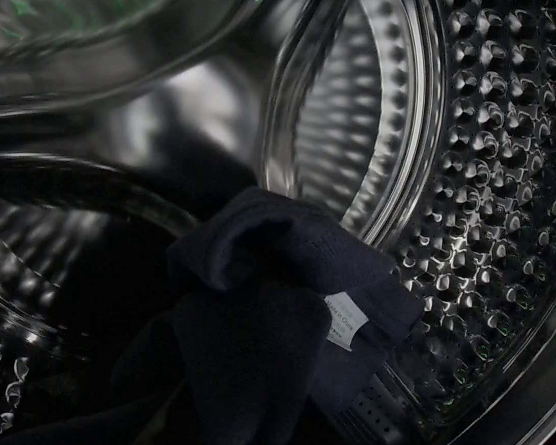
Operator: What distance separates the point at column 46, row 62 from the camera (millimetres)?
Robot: about 96 millimetres
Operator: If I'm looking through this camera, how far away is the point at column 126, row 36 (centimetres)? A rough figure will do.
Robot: about 11 centimetres
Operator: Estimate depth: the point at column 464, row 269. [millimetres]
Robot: about 234 millimetres
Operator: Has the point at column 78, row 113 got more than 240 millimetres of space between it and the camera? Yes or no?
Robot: no
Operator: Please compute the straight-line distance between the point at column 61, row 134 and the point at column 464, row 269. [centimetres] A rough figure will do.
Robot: about 34 centimetres
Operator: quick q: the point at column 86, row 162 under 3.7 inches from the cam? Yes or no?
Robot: no
